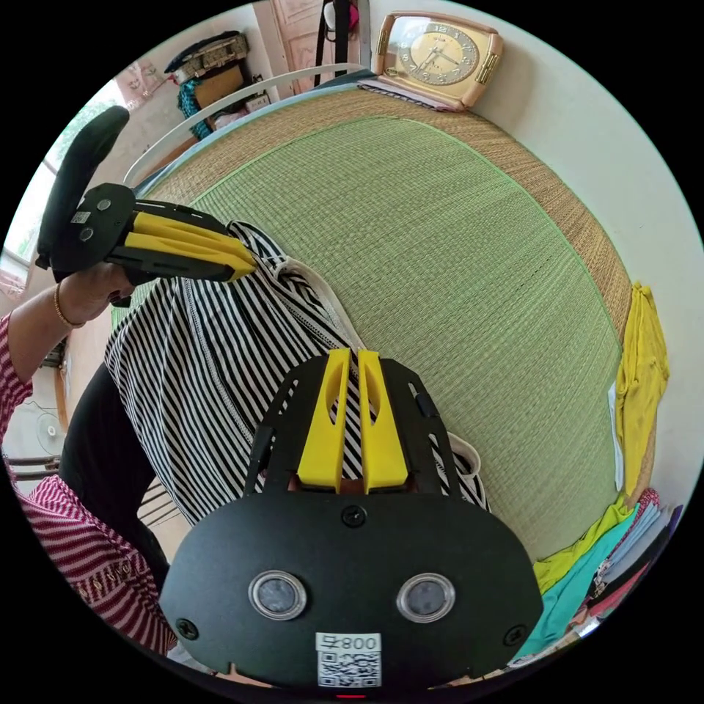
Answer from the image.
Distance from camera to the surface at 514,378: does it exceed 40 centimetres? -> No.
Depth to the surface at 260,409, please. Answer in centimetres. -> Approximately 17.6 centimetres.
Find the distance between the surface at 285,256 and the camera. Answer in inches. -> Approximately 7.4 inches.
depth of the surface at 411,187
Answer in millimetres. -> Approximately 206 millimetres.
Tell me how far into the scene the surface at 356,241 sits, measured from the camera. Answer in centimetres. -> Approximately 20.0 centimetres.
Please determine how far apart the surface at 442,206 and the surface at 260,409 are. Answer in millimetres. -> Approximately 308 millimetres.
